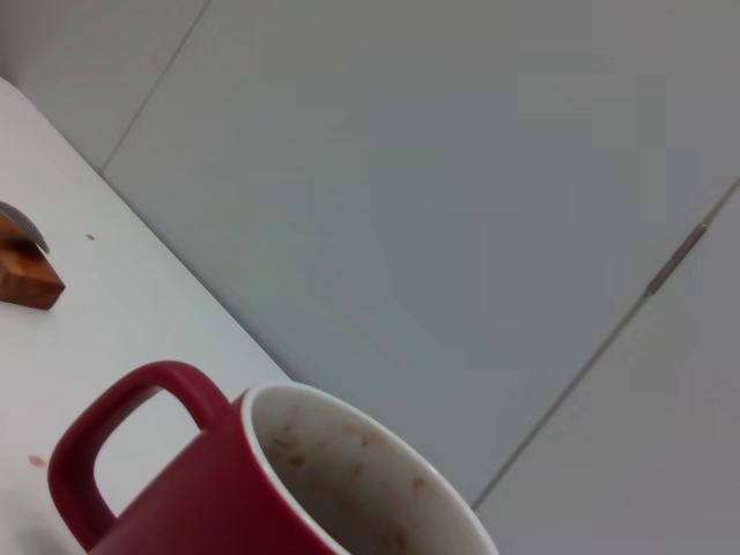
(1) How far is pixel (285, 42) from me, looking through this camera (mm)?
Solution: 618 millimeters
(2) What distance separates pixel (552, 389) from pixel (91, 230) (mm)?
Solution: 354 millimeters
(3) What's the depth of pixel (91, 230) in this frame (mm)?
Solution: 530 millimeters
